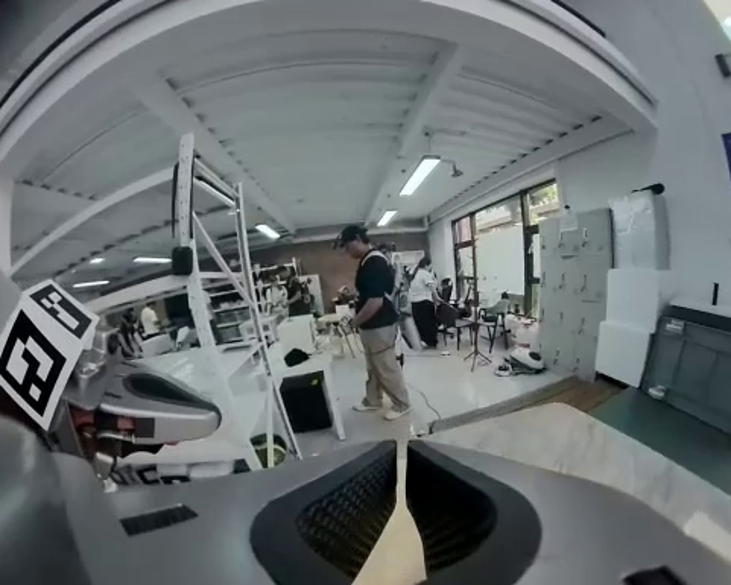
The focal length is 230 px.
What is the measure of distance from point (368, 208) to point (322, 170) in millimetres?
2009

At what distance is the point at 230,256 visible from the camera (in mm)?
5477

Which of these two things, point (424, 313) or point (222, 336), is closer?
point (424, 313)

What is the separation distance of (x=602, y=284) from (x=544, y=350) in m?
1.100

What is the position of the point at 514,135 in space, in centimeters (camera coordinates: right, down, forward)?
(165.7, -193.4, 216.6)

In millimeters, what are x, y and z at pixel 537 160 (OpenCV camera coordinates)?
(2183, -1871, 2406)

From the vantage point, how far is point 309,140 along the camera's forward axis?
92.03 inches

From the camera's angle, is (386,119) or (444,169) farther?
(444,169)

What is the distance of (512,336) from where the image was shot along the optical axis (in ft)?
9.950

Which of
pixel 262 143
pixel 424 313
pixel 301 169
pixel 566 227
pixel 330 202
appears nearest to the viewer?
pixel 566 227

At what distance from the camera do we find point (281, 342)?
5.682 ft

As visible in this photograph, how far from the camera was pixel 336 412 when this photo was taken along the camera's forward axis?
168.4 centimetres

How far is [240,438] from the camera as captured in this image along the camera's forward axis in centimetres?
83.2

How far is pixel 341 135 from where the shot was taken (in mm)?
2327

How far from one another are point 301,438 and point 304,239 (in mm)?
4644

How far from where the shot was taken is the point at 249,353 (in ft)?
3.788

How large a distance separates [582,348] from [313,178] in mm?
4078

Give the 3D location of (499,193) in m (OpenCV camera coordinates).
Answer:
(2.225, -1.786, 3.469)

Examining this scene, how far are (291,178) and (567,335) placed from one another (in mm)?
4072

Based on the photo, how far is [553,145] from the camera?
6.855 ft

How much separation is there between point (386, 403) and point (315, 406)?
74.4 cm

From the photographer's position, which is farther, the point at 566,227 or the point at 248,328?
the point at 248,328

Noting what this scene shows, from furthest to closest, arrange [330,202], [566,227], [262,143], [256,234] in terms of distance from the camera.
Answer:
[256,234] → [330,202] → [262,143] → [566,227]
